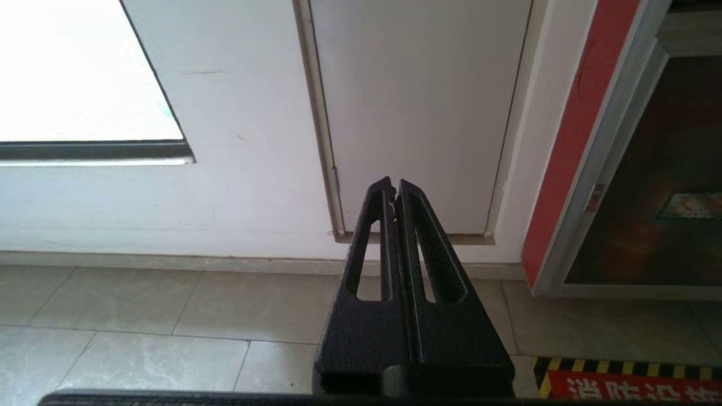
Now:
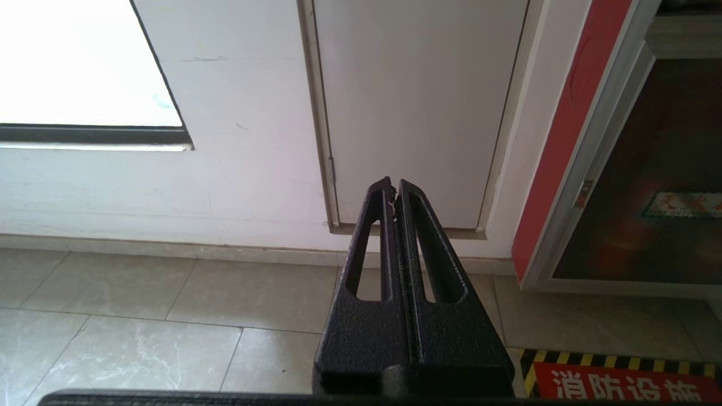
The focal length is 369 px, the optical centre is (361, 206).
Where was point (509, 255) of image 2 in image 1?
[518, 259]
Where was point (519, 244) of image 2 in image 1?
[529, 249]
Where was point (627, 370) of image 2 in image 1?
[646, 377]
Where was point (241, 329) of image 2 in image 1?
[248, 342]
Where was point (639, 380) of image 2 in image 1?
[659, 387]
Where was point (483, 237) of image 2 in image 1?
[491, 242]
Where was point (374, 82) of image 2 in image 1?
[376, 89]
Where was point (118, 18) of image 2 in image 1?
[116, 33]
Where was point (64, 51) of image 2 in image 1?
[63, 68]
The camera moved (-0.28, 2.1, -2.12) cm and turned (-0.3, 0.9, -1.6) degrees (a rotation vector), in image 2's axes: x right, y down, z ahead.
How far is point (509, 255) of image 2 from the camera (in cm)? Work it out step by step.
In image 1: (518, 259)
Lens distortion: small
With the camera's turn undone = (518, 259) rotated by (0.3, -0.9, 1.6) degrees = (510, 261)
Shift in y = 261 - 255 = 6 px, too small to triangulate
Estimated depth ≈ 133.7 cm
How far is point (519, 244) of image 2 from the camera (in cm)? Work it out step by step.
In image 1: (529, 249)
Lens distortion: small
With the camera's turn undone = (529, 249) rotated by (0.3, -0.9, 1.6) degrees = (521, 251)
Shift in y = 251 - 244 = 7 px, too small to triangulate
Estimated depth ≈ 121.5 cm
